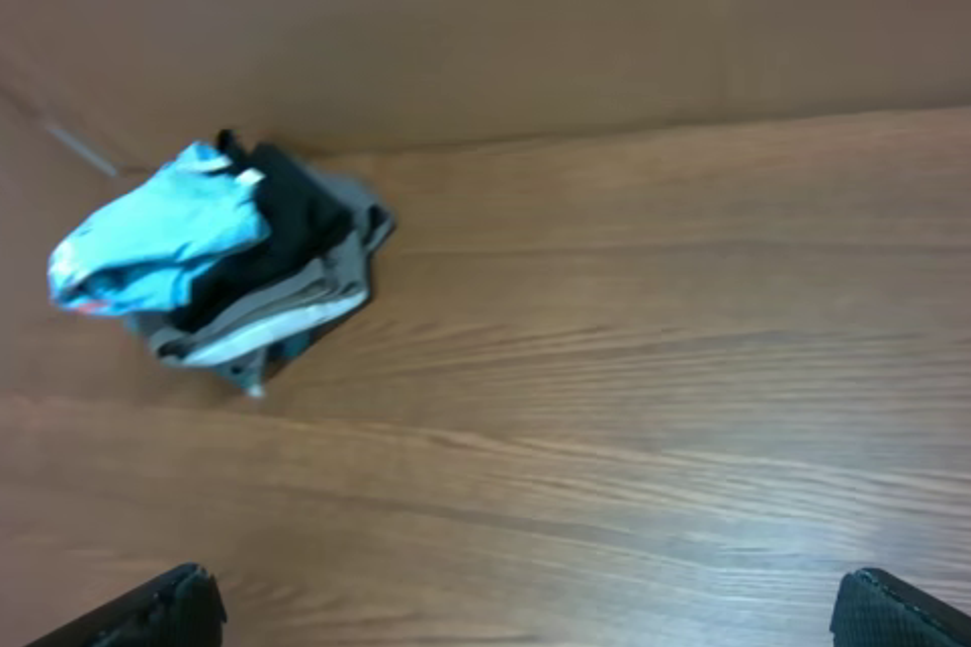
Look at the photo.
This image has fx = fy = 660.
how long the light blue fabric at pixel (130, 261) in real life
around 9.5 inches
